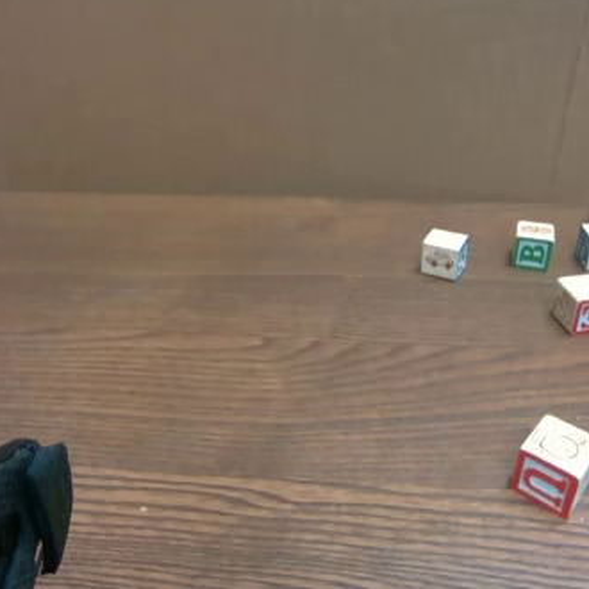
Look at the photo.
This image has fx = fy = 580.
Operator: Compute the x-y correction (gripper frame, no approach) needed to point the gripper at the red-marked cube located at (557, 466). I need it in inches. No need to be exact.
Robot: right by 4 inches and down by 5 inches
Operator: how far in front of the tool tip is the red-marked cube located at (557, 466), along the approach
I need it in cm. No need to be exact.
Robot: 13 centimeters
